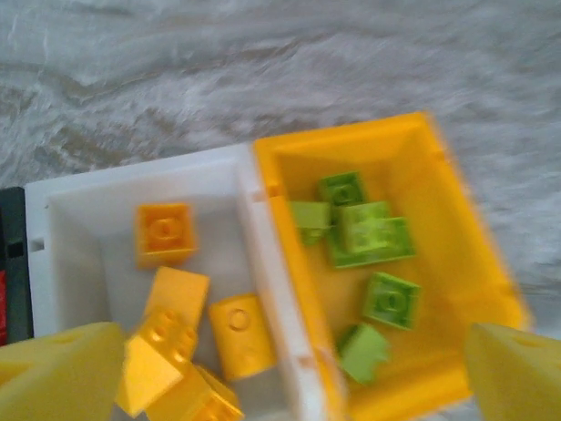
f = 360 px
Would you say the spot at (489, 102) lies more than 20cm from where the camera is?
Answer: yes
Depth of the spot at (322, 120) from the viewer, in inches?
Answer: Roughly 12.4in.
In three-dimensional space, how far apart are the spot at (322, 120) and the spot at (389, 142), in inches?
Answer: Somewhere around 3.5in.
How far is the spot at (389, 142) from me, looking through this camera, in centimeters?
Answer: Close to 24.2cm.
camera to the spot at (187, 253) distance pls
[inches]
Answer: Approximately 9.1in.
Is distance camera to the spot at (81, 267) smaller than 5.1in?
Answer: no
